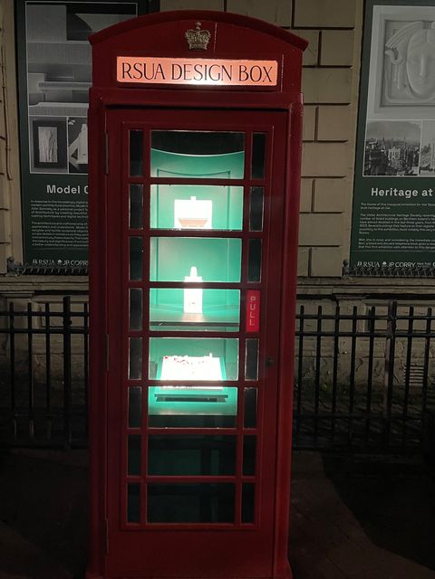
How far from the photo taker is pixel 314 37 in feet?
21.0

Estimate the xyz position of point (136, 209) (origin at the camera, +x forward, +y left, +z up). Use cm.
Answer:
(259, 40, 40)

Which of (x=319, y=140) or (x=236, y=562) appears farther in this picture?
(x=319, y=140)

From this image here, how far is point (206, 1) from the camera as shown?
6.34m

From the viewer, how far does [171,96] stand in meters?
2.50

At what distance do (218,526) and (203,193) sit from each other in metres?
1.82

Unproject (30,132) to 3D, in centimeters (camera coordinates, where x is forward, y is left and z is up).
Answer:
(664, 237, 199)

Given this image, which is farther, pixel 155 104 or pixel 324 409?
pixel 324 409

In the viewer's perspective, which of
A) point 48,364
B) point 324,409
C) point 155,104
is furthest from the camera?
point 324,409

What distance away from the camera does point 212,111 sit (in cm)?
251

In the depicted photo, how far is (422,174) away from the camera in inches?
266

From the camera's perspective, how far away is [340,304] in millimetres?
6848

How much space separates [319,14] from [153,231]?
5.09m

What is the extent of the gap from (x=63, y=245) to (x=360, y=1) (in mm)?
4836

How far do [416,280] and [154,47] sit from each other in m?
5.27

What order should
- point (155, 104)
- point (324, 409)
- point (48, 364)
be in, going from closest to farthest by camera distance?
1. point (155, 104)
2. point (48, 364)
3. point (324, 409)

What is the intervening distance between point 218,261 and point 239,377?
2.19 ft

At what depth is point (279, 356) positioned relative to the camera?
2.72 meters

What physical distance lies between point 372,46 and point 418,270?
9.48 feet

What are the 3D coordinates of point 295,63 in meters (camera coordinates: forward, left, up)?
(2.52, -0.38, 1.09)

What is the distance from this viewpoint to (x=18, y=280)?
21.9 feet

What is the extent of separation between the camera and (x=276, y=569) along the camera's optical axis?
9.53 feet

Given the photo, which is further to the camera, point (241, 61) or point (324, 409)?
point (324, 409)
